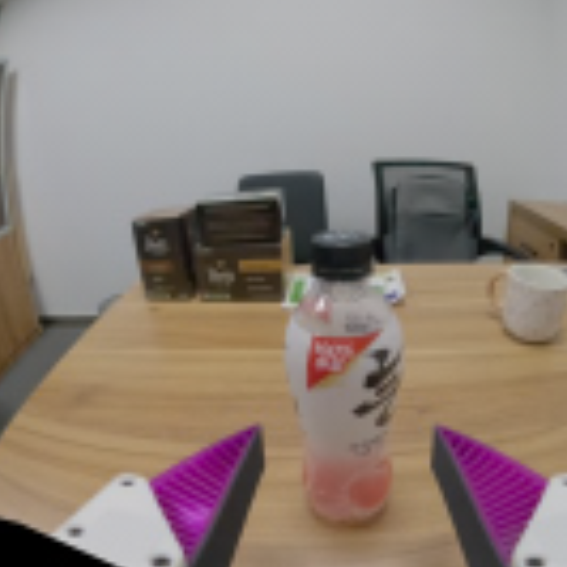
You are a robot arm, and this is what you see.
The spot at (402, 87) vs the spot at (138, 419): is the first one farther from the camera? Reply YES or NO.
YES
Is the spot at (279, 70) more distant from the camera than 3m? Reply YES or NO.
NO
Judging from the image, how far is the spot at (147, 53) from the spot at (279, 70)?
The distance is about 0.72m.
